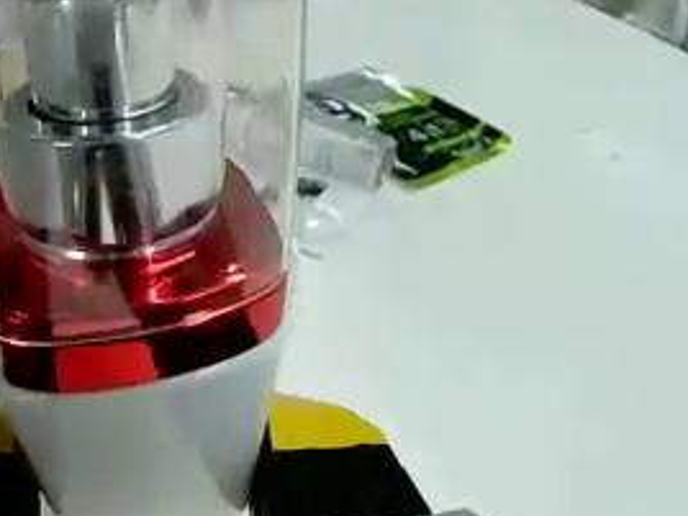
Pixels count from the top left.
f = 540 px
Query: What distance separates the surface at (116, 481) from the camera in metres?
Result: 0.071 m
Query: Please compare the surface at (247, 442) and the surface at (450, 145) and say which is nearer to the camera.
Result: the surface at (247, 442)
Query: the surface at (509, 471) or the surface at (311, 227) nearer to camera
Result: the surface at (509, 471)
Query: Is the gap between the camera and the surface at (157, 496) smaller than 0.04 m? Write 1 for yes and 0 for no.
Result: 0
